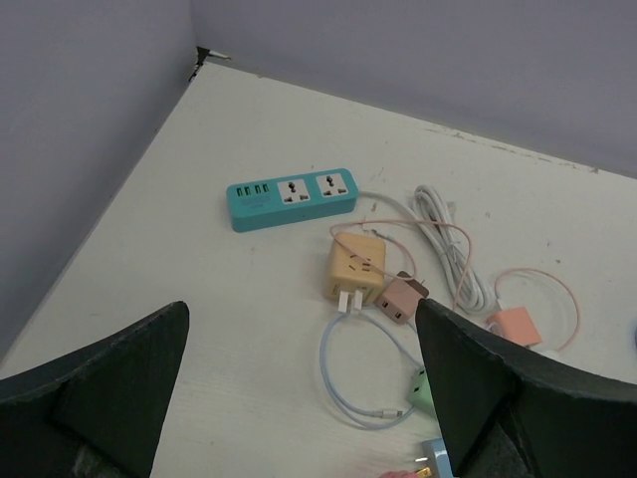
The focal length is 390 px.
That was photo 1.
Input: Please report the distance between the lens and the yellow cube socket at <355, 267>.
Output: The z-distance from the camera to the yellow cube socket at <355, 267> is 15.5 in.
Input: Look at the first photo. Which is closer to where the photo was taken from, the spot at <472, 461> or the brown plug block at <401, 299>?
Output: Between the brown plug block at <401, 299> and the spot at <472, 461>, the nearer to the camera turns out to be the spot at <472, 461>.
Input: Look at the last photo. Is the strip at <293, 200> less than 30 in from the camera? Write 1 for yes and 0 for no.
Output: 1
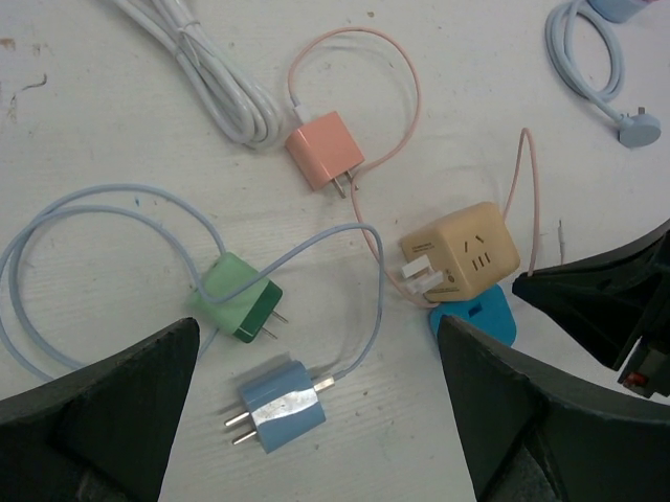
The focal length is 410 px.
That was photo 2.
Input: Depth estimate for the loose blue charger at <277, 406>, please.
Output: The distance from the camera to the loose blue charger at <277, 406> is 9.7 in.
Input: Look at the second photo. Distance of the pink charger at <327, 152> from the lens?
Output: The range from the camera to the pink charger at <327, 152> is 11.2 in.
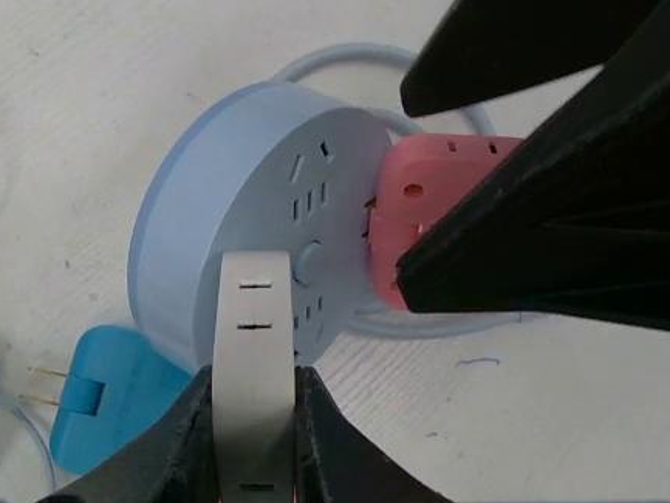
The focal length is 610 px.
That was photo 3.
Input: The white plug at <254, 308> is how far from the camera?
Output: Measured from the camera, the white plug at <254, 308> is 5.1 in away.
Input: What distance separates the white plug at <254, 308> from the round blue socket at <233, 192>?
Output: The white plug at <254, 308> and the round blue socket at <233, 192> are 1.3 in apart.
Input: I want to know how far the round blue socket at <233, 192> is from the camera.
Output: The round blue socket at <233, 192> is at a depth of 5.9 in.
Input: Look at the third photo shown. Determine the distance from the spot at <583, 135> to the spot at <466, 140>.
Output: distance from the spot at <583, 135> to the spot at <466, 140> is roughly 3.8 in
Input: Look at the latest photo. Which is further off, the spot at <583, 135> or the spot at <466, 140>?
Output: Given the spot at <583, 135> and the spot at <466, 140>, the farther one from the lens is the spot at <466, 140>.
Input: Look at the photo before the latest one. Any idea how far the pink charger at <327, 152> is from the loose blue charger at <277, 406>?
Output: The pink charger at <327, 152> and the loose blue charger at <277, 406> sit about 6.7 in from each other.
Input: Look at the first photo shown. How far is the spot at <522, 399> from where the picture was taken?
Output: The camera is separated from the spot at <522, 399> by 2.9 in.
